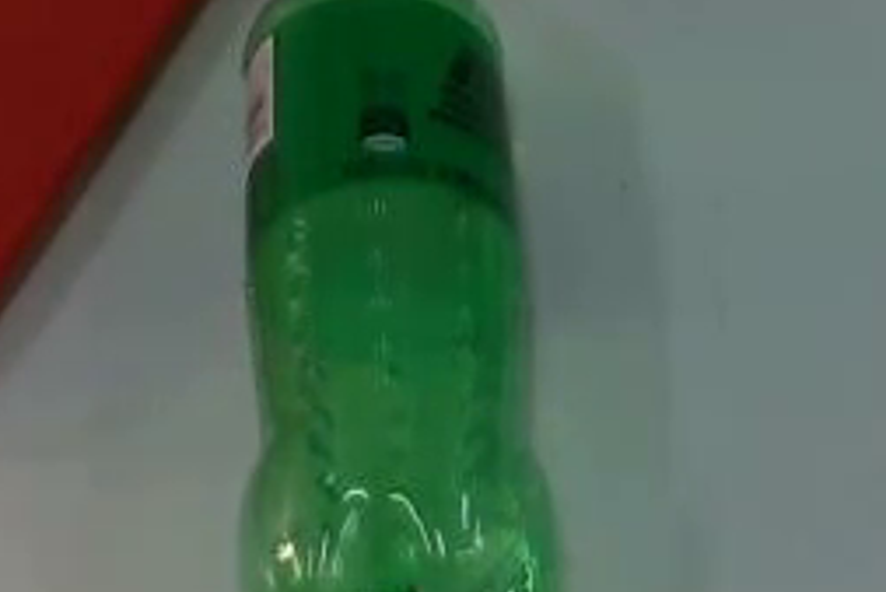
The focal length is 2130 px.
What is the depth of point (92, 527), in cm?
46.7
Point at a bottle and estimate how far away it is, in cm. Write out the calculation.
Position in the image: (397, 544)
Endpoints: (250, 269), (523, 269)
Apparent size = 523 - 250 = 273 px
Actual size ≈ 5.7 cm
Depth = focal length · actual size / apparent size = 2130 · 5.7 / 273 = 44.5 cm
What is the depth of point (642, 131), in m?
0.541
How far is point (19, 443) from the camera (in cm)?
48.2
